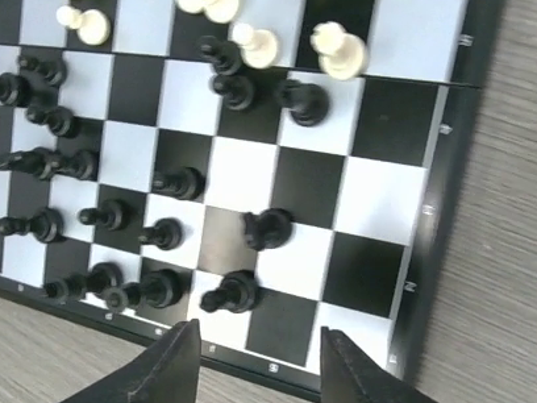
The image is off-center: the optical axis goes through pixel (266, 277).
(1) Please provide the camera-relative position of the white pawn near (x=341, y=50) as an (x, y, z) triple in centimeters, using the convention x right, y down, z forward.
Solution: (2.8, -8.6, 19.5)
